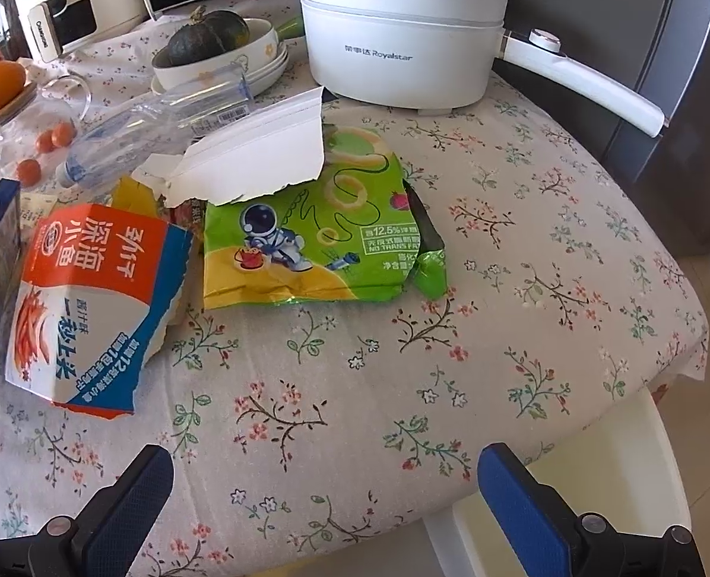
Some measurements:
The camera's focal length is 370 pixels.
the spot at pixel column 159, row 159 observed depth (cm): 25.5
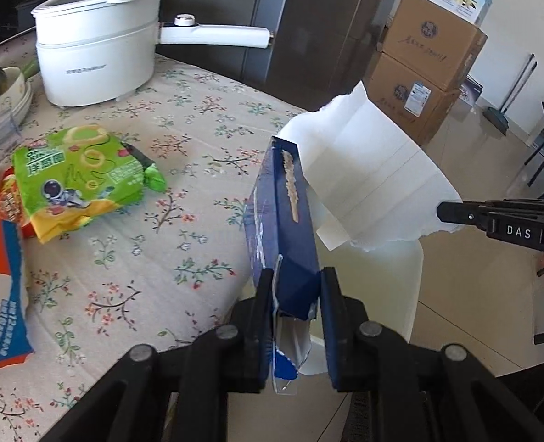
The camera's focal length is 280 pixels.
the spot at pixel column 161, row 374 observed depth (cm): 7.0
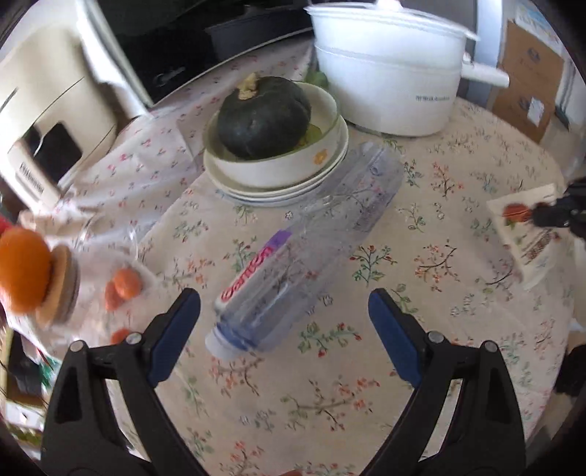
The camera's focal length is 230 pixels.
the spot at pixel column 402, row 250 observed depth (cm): 19.7
